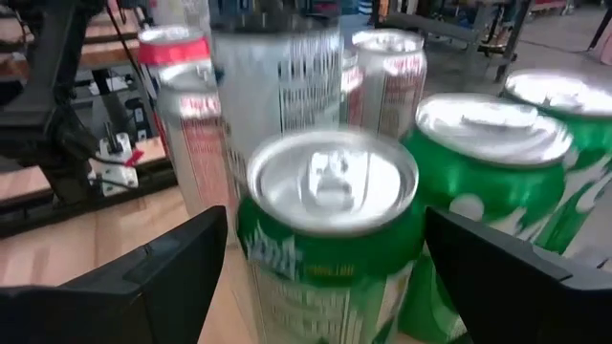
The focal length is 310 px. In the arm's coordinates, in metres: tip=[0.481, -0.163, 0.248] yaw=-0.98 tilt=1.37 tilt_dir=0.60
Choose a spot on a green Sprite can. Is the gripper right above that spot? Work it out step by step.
Green Sprite can: at (330, 238)
Where the gripper would land: (333, 221)
Offset right in the image ≈ -0.003 m
Offset up in the image ≈ -0.024 m
Image right, in the arm's axes = (cos(yaw), sin(yaw)) = (cos(-0.98), sin(-0.98)) = (0.557, -0.830)
Image up, in the arm's axes = (-sin(yaw), cos(yaw)) = (0.830, 0.557)
Move = offset right × image right + offset up × image up = -0.003 × (0.557, -0.830) + (-0.024) × (0.830, 0.557) = (-0.022, -0.011) m
New position = tip + move = (0.481, -0.163) + (-0.022, -0.011) = (0.459, -0.174) m
Distance to move = √((-0.022)² + (-0.011)²) = 0.025 m
Lined up (within 0.02 m)? 0.025 ≥ 0.02, so no
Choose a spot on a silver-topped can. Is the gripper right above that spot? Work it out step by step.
Silver-topped can: at (389, 48)
Where the gripper would land: (333, 221)
Offset right in the image ≈ 0.051 m
Offset up in the image ≈ 0.149 m
Image right, in the arm's axes = (cos(yaw), sin(yaw)) = (cos(-0.98), sin(-0.98)) = (0.557, -0.830)
Image up, in the arm's axes = (-sin(yaw), cos(yaw)) = (0.830, 0.557)
Move = offset right × image right + offset up × image up = 0.051 × (0.557, -0.830) + 0.149 × (0.830, 0.557) = (0.152, 0.041) m
New position = tip + move = (0.481, -0.163) + (0.152, 0.041) = (0.633, -0.122) m
Distance to move = √(0.152² + 0.041²) = 0.157 m
Lined up (within 0.02 m)? 0.157 ≥ 0.02, so no
